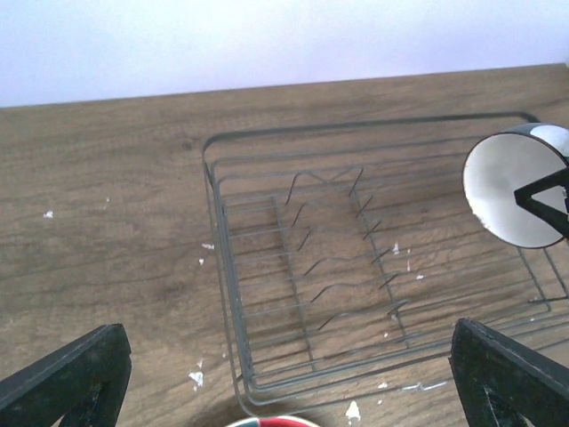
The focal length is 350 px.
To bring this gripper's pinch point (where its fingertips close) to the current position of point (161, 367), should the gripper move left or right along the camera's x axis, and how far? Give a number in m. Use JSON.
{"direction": "left", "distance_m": 0.128}

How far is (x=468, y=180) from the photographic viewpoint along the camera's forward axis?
0.36 m

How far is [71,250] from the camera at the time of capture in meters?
0.38

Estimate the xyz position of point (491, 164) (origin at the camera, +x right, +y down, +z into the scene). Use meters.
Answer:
(0.199, -0.051, 0.338)

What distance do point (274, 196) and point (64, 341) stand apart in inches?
10.85

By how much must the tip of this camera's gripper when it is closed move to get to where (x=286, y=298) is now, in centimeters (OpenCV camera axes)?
(-0.2, 5.8, 30.1)

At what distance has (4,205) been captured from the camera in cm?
39.0

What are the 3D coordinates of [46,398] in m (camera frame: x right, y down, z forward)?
(-0.045, 0.034, 0.064)

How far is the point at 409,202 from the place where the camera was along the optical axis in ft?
1.57

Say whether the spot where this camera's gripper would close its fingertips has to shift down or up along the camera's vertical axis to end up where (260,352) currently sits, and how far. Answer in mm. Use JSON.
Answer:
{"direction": "down", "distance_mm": 109}

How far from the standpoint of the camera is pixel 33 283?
14.21 inches

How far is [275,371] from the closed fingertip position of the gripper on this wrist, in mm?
295

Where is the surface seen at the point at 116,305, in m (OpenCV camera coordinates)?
(-0.181, 0.094, 0.365)

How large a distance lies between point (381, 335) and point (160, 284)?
255 mm

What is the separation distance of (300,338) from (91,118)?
1.267ft

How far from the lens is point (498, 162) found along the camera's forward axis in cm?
33.3

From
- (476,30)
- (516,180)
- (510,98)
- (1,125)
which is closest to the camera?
(516,180)

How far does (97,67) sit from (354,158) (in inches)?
13.84

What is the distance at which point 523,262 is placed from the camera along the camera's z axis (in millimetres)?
465

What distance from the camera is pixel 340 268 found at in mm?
422

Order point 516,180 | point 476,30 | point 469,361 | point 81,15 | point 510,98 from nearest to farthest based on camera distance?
point 469,361, point 516,180, point 81,15, point 476,30, point 510,98

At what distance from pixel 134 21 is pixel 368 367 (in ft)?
1.52

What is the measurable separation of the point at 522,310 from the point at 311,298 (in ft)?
0.89

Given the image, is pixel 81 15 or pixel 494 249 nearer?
pixel 81 15

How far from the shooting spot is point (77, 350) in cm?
7.5

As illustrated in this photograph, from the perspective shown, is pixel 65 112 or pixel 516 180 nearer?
pixel 516 180

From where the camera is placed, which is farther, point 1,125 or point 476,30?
point 476,30
